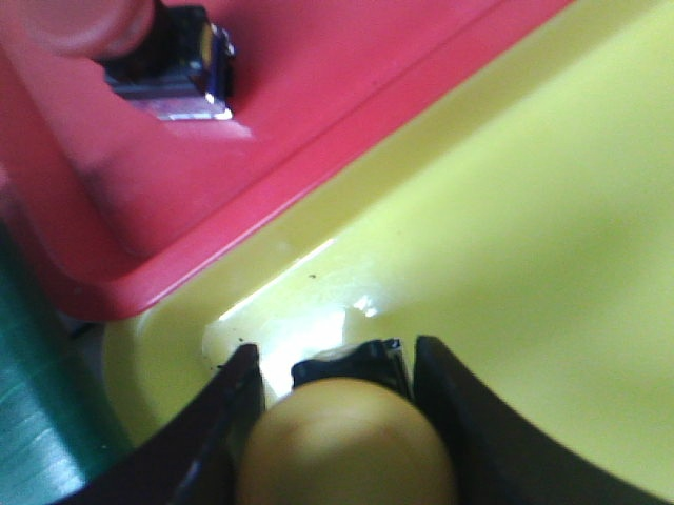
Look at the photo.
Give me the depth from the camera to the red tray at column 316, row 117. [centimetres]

Around 21 centimeters.

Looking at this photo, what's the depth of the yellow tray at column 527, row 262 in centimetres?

Looks like 19 centimeters.

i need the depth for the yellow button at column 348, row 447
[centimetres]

The yellow button at column 348, row 447 sits about 8 centimeters away.

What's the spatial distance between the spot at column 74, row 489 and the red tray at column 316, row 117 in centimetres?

Just about 15 centimeters.

